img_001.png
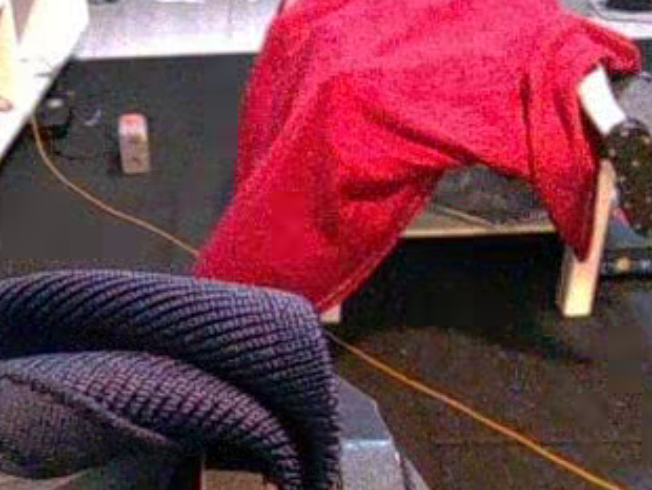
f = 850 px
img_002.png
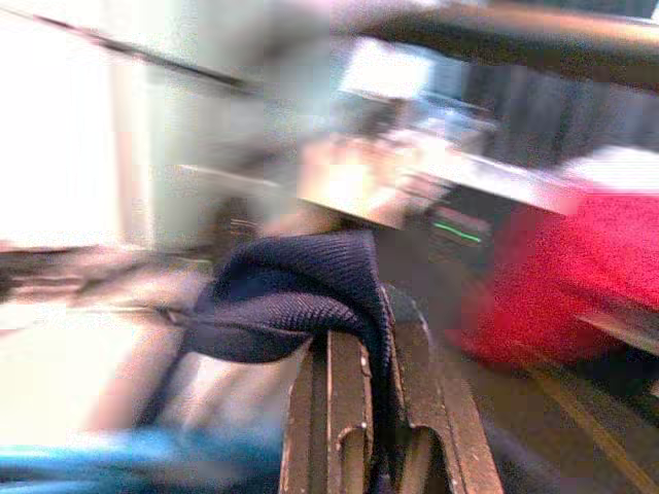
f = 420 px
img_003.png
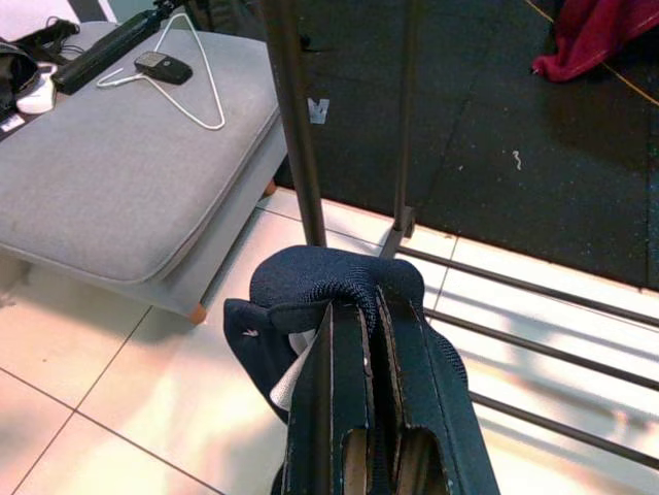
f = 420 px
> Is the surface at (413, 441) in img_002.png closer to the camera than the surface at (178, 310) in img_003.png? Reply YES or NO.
YES
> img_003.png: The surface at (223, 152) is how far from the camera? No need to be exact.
~0.7m
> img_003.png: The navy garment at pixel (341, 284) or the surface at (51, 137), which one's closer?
the navy garment at pixel (341, 284)
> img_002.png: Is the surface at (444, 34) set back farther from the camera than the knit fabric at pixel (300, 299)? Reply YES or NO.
YES
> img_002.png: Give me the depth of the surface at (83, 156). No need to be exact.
~1.0m
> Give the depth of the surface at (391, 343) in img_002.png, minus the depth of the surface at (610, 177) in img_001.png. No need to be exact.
-1.2m
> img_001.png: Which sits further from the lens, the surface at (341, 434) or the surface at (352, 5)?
the surface at (352, 5)
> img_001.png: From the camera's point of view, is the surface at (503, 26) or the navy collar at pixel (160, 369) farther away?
the surface at (503, 26)
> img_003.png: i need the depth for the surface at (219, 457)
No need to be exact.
~0.7m
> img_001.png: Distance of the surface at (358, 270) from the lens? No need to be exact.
~1.3m
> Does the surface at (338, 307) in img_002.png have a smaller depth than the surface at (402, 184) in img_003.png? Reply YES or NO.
YES
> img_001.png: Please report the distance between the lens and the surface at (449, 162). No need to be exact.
~1.2m
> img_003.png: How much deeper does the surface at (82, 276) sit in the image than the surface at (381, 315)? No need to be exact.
~0.5m
